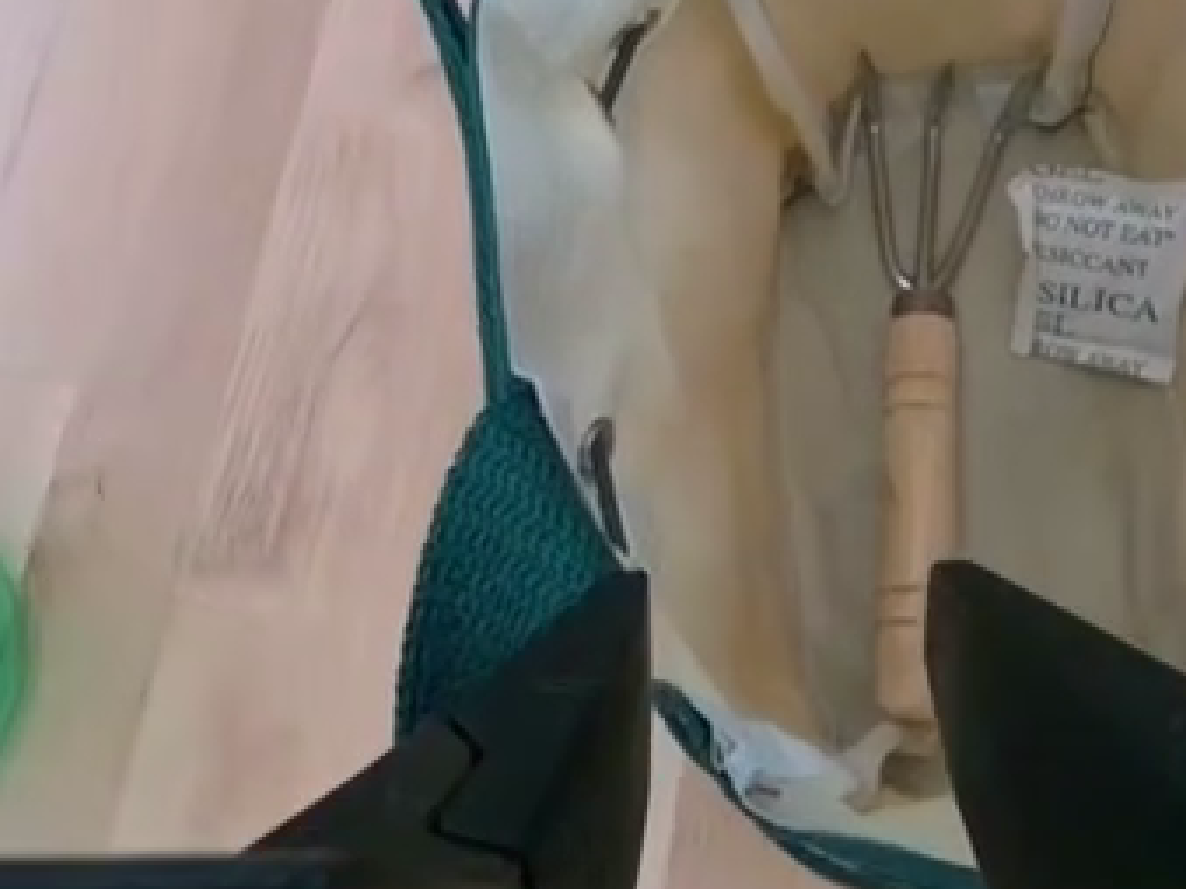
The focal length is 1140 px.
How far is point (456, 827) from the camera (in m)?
0.06
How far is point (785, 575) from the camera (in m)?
0.26
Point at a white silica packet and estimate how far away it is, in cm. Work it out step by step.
Location: (1107, 281)
Edge pixels: (1083, 367), (1109, 173)
Span in the image = sqrt((1109 - 1083)**2 + (367 - 173)**2) = 196 px
Real span ~ 4.4 cm
Distance from the camera = focal length * real span / span in the image = 1140 * 4.4 / 196 = 25.6 cm
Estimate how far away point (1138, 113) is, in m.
0.26
